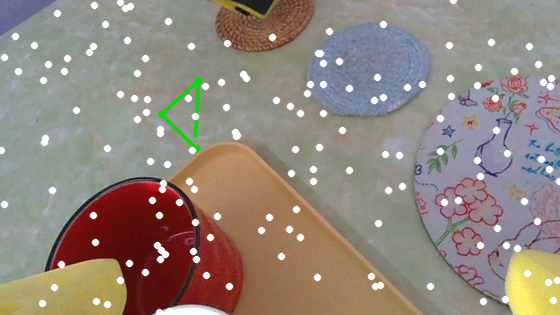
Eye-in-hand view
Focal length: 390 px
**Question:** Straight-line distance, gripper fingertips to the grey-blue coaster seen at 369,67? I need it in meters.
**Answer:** 0.272

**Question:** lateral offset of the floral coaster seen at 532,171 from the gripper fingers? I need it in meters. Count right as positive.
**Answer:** +0.159

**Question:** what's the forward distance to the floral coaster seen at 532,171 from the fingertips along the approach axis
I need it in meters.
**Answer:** 0.164

